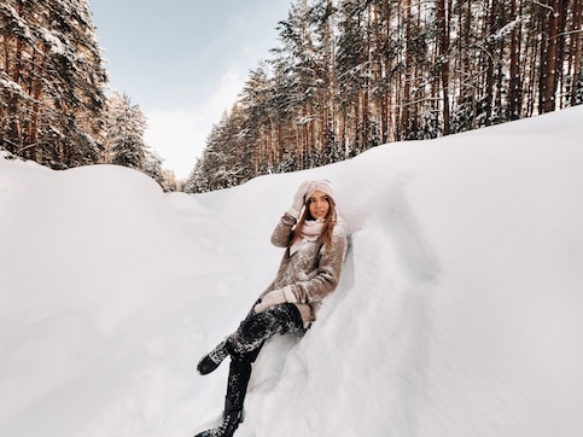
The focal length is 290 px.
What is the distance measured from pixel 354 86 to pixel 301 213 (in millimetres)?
14069

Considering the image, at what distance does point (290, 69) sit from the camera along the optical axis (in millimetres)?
20486

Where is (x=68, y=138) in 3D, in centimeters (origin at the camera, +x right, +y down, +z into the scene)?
(-1093, -393, 1311)

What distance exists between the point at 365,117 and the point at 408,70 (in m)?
5.27

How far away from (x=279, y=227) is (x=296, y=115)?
2331 centimetres

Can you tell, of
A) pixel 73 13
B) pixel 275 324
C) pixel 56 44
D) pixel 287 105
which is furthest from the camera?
pixel 287 105

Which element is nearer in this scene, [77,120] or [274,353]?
[274,353]

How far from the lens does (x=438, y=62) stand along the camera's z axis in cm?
846

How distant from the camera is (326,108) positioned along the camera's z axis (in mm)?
20574

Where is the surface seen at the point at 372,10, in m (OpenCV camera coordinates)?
(3.97, -10.50, 15.38)

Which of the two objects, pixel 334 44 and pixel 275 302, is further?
pixel 334 44

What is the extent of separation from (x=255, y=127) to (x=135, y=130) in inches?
432

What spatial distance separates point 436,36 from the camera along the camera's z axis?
9.26 meters

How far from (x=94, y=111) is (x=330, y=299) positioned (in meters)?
17.4

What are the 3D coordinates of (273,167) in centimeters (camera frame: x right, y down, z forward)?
(-192, -502, 2863)

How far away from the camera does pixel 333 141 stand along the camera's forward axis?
67.0 feet

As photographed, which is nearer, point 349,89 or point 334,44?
point 349,89

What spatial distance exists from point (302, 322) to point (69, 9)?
1732cm

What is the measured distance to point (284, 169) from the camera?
2643 cm

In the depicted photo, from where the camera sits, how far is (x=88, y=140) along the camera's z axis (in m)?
13.6

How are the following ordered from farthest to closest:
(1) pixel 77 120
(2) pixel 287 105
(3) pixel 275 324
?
(2) pixel 287 105, (1) pixel 77 120, (3) pixel 275 324

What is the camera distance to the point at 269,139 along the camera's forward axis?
1191 inches

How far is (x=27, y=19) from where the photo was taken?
10140 millimetres
